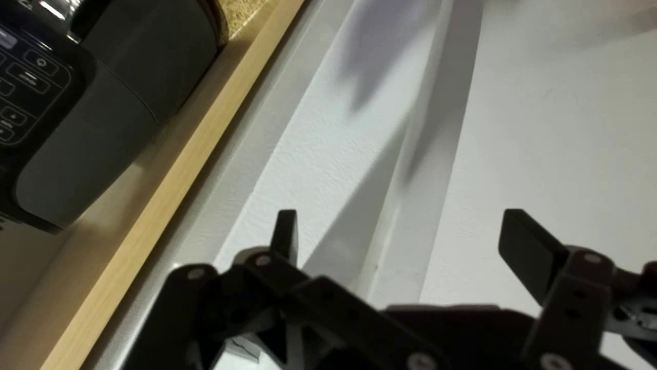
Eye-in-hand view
| depth reading for the point at (216, 241) (meters) | 0.187 |
| greater camera distance (the white fridge near (559, 144), the narrow grey strip near (221, 211)) | white fridge |
| proximity winner the point at (588, 275) vs the bulky black appliance near (117, 123) | point at (588, 275) |
| the point at (342, 108) compared to the point at (538, 184), nearer | point at (342, 108) |
| camera range gap the point at (88, 108) over the point at (421, 132) (meters) | 0.174 |
| lens-to-point at (543, 174) distance (meters) | 0.377 |
